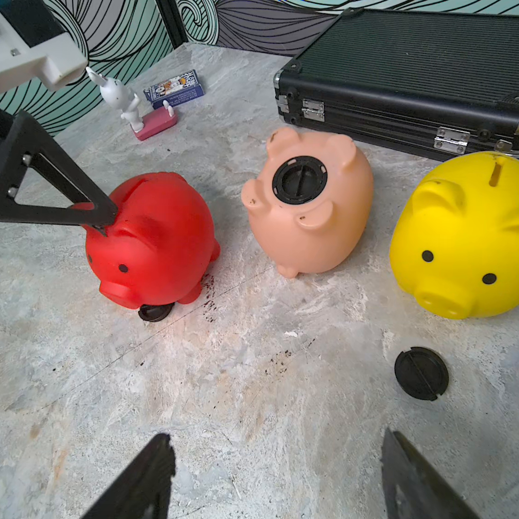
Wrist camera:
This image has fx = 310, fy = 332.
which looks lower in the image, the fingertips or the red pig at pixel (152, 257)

the fingertips

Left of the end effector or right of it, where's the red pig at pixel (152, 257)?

left

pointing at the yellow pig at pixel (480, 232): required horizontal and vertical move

5.0in right, then 0.9in up

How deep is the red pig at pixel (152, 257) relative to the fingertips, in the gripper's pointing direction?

6.7in

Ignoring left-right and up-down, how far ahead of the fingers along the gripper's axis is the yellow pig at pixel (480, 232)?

4.7in

